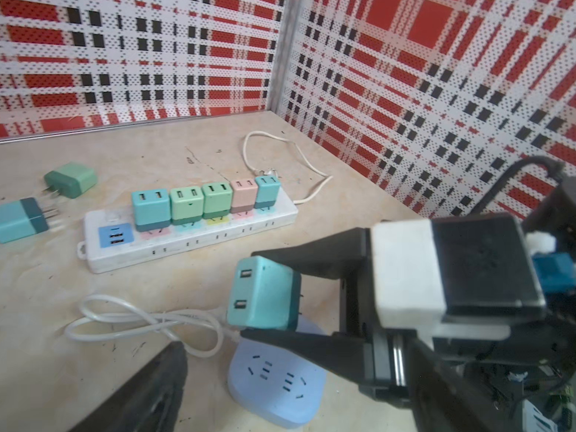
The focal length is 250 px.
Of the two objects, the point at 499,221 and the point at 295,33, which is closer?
the point at 499,221

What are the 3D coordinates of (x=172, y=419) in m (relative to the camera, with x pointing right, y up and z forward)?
(-0.039, -0.065, 0.087)

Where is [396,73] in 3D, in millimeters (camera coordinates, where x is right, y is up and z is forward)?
(268, 328, 602)

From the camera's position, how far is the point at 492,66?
485mm

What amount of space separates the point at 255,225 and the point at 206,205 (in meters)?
0.086

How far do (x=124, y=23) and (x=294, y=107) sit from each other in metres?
0.485

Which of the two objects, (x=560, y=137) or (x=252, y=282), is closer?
(x=252, y=282)

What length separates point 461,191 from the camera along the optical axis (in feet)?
1.957

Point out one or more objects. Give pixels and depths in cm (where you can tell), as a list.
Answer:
- small pale socket block (278, 386): 25.0 cm
- white cord coil (146, 324)
- teal plug (262, 297): 15.4 cm

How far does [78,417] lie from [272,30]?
33.12 inches

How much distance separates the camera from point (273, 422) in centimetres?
25.0

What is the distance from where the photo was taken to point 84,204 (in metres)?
0.377

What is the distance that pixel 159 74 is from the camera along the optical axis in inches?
23.23

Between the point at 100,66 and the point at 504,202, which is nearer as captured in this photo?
the point at 100,66

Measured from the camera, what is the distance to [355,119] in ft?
2.330

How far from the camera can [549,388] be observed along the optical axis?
34.6 centimetres

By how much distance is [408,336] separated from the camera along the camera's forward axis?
0.423 ft

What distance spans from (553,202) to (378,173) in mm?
617
